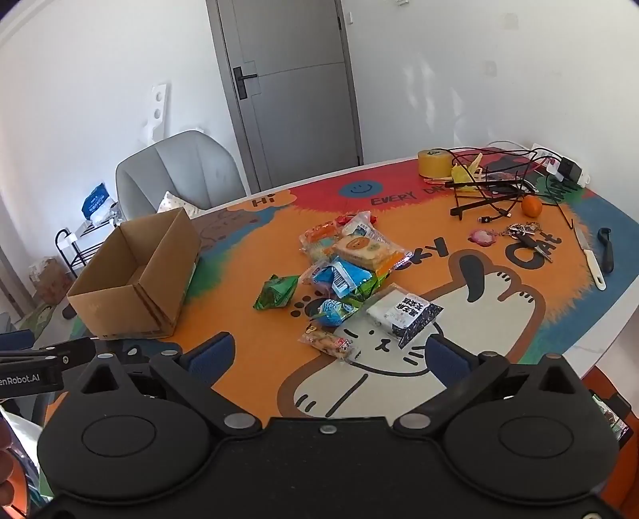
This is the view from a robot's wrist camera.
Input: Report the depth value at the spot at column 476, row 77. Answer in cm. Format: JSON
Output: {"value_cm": 78.9}
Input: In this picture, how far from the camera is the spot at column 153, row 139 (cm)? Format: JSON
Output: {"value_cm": 153.1}
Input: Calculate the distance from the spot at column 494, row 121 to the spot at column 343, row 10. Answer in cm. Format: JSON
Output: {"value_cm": 146.7}
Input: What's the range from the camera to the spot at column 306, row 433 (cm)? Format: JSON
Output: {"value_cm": 5.3}
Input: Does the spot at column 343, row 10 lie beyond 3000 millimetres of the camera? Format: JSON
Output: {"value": false}
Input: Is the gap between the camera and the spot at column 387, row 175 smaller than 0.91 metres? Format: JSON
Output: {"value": true}
